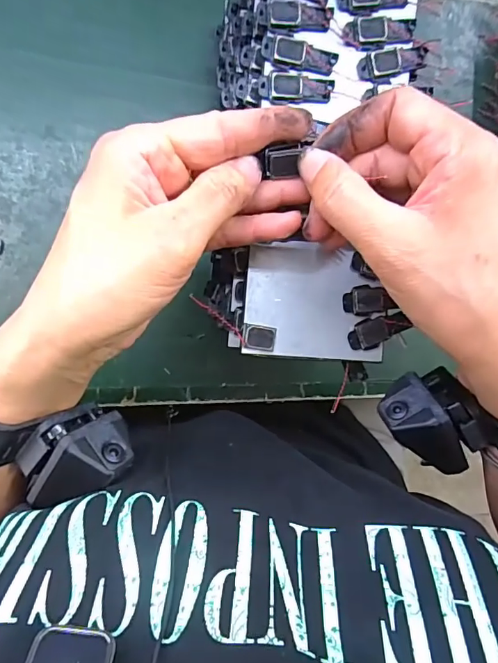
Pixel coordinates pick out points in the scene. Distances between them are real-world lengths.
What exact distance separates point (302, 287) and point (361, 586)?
145 mm

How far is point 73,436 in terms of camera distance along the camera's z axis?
0.706 ft

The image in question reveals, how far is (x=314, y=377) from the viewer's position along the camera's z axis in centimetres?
35.5

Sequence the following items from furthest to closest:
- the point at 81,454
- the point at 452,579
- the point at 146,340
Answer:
the point at 146,340, the point at 81,454, the point at 452,579

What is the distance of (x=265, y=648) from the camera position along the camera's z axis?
0.16 m

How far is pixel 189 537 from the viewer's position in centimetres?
20.2

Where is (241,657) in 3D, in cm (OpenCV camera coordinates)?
(-0.3, 11.2, 16.0)

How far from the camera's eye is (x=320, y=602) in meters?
0.19

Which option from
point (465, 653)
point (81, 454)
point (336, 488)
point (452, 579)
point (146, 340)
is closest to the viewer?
point (465, 653)

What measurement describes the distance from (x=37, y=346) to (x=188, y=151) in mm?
99

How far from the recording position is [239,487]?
235 millimetres

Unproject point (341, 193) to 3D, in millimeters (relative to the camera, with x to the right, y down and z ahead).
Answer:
(38, -56, 191)

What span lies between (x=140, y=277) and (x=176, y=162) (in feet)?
0.17

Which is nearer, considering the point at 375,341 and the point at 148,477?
the point at 148,477

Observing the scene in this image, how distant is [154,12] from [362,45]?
16.5 centimetres

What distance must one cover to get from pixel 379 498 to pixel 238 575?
85 mm

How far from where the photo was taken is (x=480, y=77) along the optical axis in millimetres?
358

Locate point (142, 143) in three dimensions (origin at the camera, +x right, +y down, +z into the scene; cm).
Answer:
(-4.1, -7.3, 18.2)

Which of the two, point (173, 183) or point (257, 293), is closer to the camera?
point (173, 183)

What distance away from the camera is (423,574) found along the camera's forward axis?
0.637ft

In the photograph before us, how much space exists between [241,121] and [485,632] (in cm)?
22.2

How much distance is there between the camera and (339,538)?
214 millimetres
